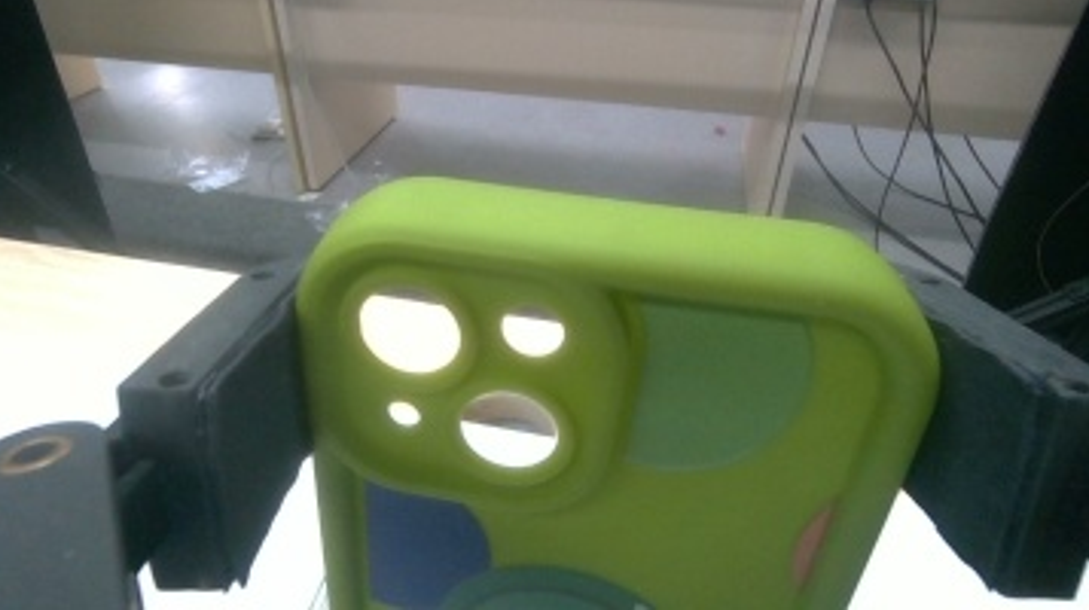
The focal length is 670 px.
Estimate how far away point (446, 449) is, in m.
0.087
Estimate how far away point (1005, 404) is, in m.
0.071
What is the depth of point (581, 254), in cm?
7.6
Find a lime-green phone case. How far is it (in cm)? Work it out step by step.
Pixel: (623, 379)
Opposite edges: (309, 394), (931, 394)
Span in the image = 931 − 309 = 622 px
True span ≈ 7.7 cm
Depth = focal length × true span / span in the image = 670 × 7.7 / 622 = 8.3 cm
